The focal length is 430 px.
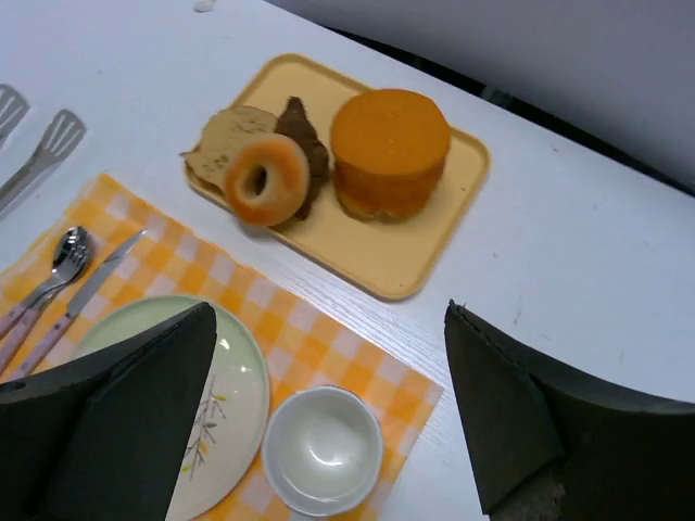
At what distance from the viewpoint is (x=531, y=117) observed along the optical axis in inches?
19.90

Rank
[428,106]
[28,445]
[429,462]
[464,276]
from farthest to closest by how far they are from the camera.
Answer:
[464,276] > [428,106] > [429,462] > [28,445]

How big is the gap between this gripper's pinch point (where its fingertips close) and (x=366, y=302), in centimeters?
28.5

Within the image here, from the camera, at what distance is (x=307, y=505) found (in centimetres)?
27.9

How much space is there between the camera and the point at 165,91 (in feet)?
1.748

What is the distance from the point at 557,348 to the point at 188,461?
361mm

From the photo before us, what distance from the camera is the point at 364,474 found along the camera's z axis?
28.6 cm

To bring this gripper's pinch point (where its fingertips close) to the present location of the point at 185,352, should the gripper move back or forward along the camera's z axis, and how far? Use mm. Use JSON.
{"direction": "back", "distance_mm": 29}

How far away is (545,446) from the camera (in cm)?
7.4

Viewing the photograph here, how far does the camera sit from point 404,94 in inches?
16.23

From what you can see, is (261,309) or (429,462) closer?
(429,462)

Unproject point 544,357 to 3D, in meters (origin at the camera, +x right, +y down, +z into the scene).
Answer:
(0.045, 0.021, 0.096)

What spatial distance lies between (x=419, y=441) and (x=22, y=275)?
1.456 ft

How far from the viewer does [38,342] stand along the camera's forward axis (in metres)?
0.425

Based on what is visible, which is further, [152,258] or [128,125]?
[128,125]

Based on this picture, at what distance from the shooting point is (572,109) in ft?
1.586

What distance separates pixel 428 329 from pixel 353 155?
0.599 ft

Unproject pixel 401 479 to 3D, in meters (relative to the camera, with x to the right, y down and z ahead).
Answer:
(0.047, 0.187, 0.373)

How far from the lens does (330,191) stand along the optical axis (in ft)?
1.557

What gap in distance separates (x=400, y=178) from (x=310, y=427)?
22.7cm

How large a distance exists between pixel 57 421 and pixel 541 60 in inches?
20.83

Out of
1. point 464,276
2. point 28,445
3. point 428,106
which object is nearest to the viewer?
point 28,445

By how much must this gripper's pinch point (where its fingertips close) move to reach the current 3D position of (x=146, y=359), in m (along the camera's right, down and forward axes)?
(-0.041, 0.005, -0.051)

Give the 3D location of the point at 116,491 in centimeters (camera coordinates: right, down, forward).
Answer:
(-4.8, 4.6, 8.7)

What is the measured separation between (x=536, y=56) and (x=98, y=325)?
0.538 metres

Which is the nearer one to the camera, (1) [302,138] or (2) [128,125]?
(1) [302,138]

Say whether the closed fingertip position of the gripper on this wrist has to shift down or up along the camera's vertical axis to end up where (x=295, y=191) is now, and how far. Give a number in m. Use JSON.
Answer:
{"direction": "up", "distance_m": 0.089}
